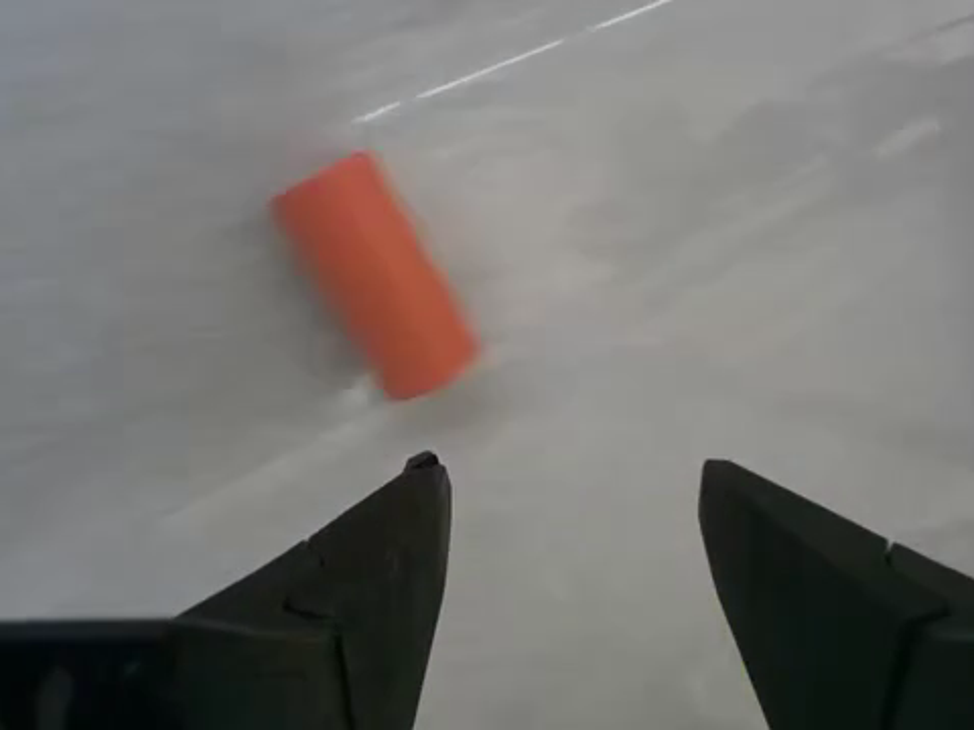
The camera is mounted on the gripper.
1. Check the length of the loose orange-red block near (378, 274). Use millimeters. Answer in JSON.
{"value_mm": 61}
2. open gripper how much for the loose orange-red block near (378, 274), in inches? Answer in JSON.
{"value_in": 1.2}
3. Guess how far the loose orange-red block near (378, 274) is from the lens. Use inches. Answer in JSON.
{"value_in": 6.5}
